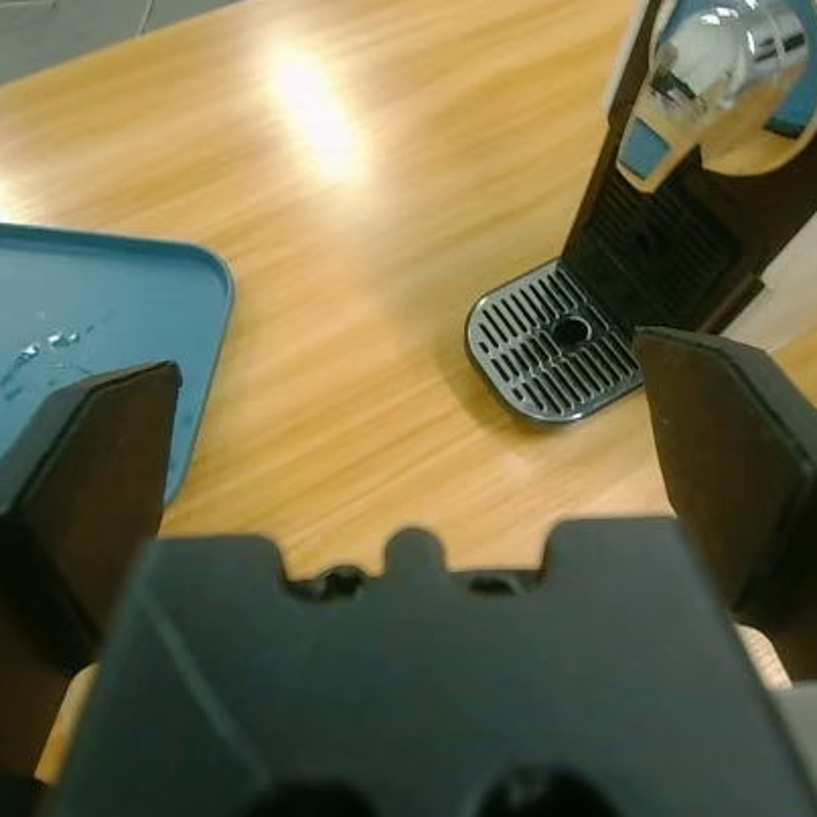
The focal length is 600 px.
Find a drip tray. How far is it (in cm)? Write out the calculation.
Location: (544, 347)
Edges: (512, 282), (588, 414)
Span in pixels = sqrt((588 - 512)^2 + (414 - 282)^2) = 152 px
True span: about 8.1 cm
Depth = focal length * true span / span in pixels = 600 * 8.1 / 152 = 32.0 cm
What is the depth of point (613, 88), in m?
0.24
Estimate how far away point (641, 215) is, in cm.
25.6
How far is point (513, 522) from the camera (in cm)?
29.6
